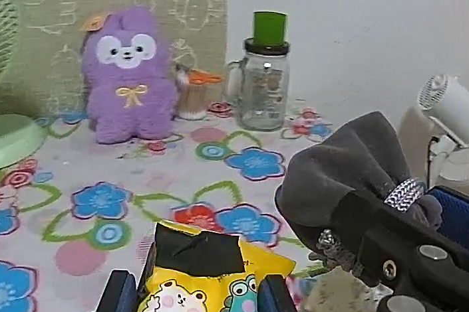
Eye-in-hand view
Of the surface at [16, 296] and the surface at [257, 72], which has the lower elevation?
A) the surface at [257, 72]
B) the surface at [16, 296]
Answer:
B) the surface at [16, 296]
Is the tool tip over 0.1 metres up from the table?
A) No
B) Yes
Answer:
B) Yes
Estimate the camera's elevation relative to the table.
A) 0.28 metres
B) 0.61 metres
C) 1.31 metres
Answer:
A) 0.28 metres
